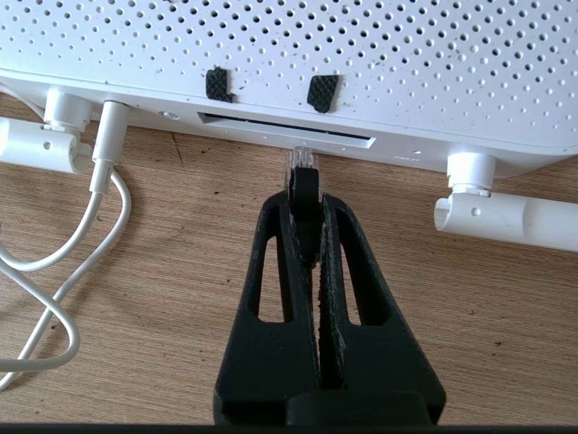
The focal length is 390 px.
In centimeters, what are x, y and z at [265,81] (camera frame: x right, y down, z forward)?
(-0.7, -3.9, 11.3)

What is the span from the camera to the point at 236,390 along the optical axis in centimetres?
6.9

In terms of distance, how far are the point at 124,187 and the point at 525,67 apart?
0.441 ft

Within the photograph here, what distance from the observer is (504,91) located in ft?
0.372

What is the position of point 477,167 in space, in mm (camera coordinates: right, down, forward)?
(56, -15, 119)

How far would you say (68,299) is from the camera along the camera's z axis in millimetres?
139

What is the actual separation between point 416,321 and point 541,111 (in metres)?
0.075

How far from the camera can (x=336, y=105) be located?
4.46 inches

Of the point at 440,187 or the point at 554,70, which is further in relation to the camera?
the point at 440,187

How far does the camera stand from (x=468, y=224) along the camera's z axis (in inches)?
4.72

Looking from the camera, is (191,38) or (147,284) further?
(147,284)

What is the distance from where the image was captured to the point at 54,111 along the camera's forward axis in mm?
121

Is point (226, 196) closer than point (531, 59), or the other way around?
point (531, 59)

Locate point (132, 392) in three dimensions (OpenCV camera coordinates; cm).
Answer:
(-5.5, 6.2, 13.5)

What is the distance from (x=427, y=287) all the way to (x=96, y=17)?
5.39 inches

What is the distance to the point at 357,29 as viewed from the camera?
11.4cm

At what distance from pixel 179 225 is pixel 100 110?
0.047 metres

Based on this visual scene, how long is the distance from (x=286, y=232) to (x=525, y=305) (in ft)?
0.301

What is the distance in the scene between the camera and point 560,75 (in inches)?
4.48

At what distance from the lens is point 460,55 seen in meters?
0.115

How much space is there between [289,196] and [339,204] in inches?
0.61
